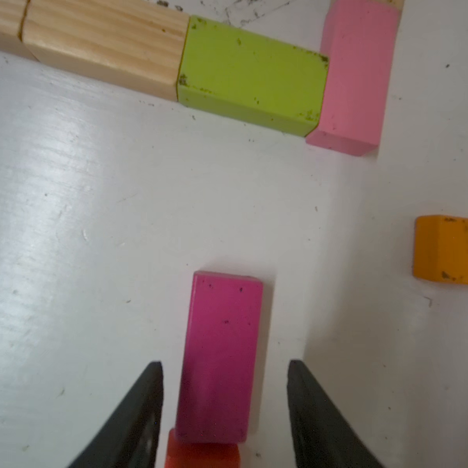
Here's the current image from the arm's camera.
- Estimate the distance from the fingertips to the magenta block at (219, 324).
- about 0.02m
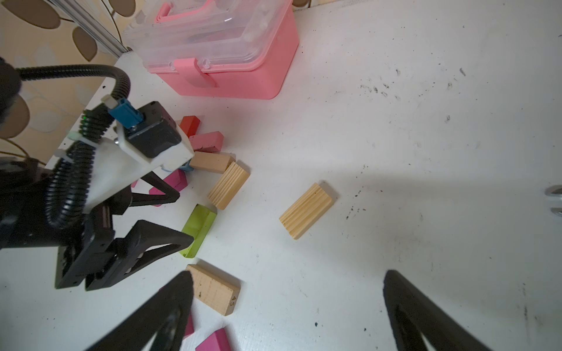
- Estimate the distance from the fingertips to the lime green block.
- about 0.21m
